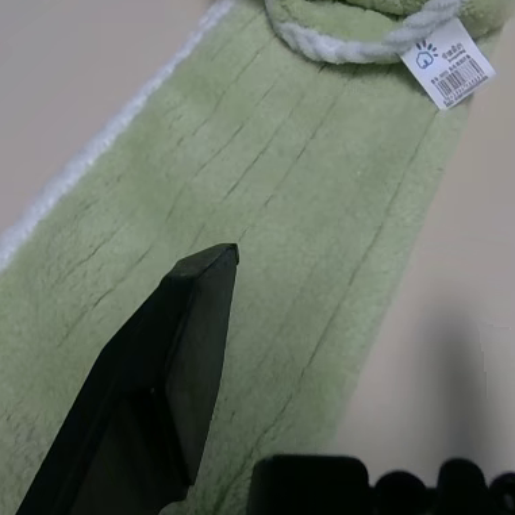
Is the small white tag at (448, 62) more than 4.4 centimetres in width? Answer: nope
Quick one: depth of the cloth at (276, 153)? Answer in cm. Tell me briefly. Answer: Approximately 16.4 centimetres.
